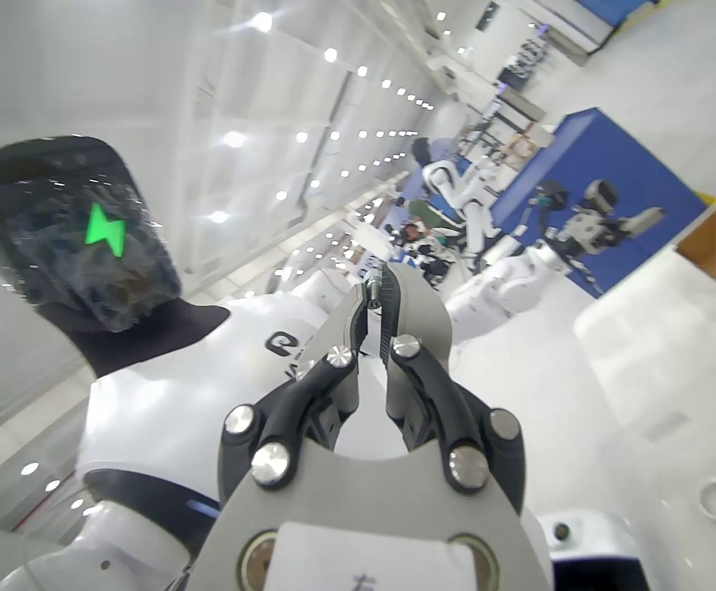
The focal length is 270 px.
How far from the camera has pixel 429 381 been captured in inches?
3.06

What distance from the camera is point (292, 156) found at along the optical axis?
208.87 inches

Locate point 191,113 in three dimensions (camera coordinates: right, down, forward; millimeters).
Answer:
(-2365, -2206, 3280)

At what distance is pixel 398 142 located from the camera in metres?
7.81

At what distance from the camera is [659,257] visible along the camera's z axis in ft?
1.95

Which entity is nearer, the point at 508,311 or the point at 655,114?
the point at 508,311

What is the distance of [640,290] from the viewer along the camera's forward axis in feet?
1.88

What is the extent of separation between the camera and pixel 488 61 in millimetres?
5937

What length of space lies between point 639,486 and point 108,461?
652 millimetres

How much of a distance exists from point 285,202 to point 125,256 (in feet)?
20.09

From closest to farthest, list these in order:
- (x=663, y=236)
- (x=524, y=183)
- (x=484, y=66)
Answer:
(x=663, y=236) < (x=524, y=183) < (x=484, y=66)

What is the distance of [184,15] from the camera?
8.538 ft

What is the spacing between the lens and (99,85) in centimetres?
234.3

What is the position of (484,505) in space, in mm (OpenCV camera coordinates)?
(23, 45, 52)

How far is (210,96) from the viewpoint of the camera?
336.1cm

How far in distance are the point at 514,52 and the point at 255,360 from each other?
793.7 centimetres

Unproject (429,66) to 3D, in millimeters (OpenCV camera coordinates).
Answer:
(1430, -5357, 6463)

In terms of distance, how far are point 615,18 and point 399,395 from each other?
731.4 cm

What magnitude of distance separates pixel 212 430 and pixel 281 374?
0.242 ft

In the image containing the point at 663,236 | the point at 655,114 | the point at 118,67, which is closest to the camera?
the point at 663,236

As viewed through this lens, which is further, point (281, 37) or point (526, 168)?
point (281, 37)

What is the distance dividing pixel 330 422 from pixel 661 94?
3.82 m

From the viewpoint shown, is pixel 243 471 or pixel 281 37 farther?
pixel 281 37
